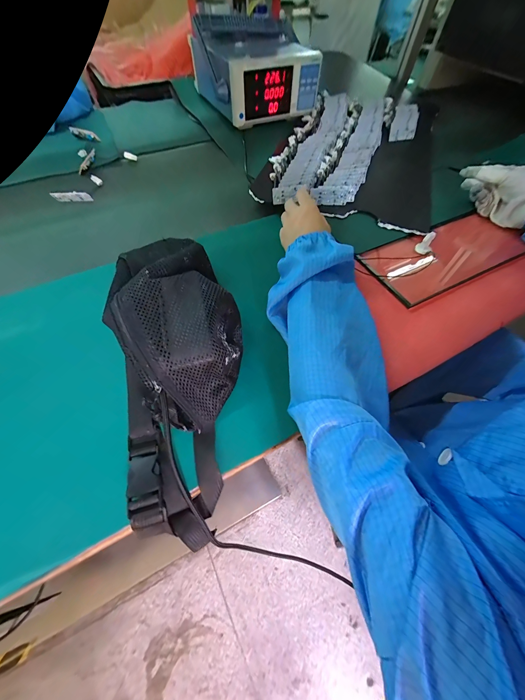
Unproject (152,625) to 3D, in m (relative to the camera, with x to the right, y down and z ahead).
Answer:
(-0.319, 0.798, 0.713)

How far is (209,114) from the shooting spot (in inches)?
25.09

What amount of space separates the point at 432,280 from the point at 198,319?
558 millimetres

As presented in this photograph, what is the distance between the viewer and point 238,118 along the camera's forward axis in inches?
22.13

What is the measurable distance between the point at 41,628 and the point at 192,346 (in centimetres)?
110.1

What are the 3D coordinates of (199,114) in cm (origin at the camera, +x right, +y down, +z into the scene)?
(-16.6, -62.6, 65.4)

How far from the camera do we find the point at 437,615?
0.418 feet

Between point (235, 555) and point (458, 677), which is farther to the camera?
point (235, 555)

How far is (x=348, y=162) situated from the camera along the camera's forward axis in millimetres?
465

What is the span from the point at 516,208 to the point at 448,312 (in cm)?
23.3

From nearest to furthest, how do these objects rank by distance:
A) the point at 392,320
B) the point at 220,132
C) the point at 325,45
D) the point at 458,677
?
the point at 458,677 → the point at 392,320 → the point at 220,132 → the point at 325,45

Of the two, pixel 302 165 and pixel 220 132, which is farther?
pixel 220 132

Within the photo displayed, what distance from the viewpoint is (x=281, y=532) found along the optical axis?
2.698ft

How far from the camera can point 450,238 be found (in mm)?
474

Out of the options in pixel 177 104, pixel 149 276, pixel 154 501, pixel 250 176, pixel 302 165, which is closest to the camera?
pixel 154 501

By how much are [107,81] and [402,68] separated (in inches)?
36.82

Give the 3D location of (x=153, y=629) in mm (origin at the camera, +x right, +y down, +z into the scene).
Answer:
(-314, 805, 709)

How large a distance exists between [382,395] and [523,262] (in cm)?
35.3

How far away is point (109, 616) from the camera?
0.729m

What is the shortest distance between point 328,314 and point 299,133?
516 mm

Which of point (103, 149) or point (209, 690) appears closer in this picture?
point (103, 149)

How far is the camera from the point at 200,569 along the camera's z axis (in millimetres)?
775

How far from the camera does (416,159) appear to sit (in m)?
0.584
